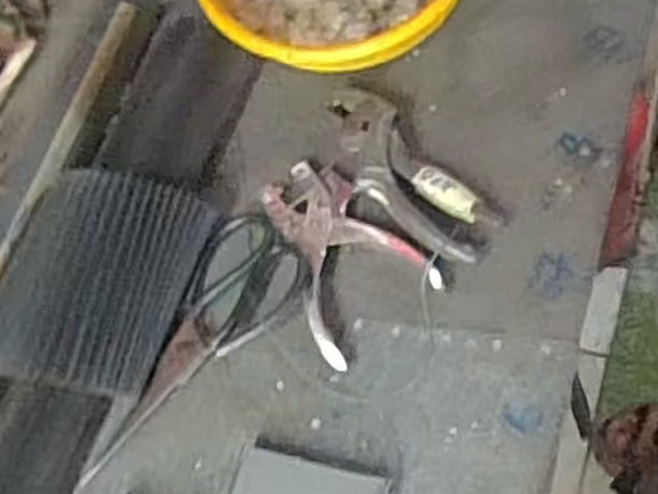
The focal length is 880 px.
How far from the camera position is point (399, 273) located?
0.646 m

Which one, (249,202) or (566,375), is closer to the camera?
(566,375)

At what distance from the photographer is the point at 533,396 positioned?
600 mm

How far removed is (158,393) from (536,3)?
42.4 centimetres

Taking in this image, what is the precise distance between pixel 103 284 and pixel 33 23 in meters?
0.216

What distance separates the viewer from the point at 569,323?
2.012 feet

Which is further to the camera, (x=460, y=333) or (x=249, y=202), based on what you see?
(x=249, y=202)

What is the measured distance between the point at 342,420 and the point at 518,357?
0.129 m

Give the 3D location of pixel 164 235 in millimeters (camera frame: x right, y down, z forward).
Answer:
(-122, -10, 680)

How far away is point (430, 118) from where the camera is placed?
683 mm

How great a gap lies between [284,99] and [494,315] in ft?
0.815

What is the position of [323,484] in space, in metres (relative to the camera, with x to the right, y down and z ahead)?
(-0.002, 0.156, 0.600)

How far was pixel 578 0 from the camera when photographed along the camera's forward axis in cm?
70.2

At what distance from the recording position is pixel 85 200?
0.669 m

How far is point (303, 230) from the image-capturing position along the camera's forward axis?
26.32 inches

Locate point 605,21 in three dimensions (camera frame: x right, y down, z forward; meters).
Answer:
(0.226, -0.184, 0.695)

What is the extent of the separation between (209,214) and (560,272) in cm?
26.8

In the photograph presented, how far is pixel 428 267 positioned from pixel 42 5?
14.66 inches

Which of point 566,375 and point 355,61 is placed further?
point 355,61

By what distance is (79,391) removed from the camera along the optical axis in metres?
0.636

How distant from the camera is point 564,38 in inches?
27.30
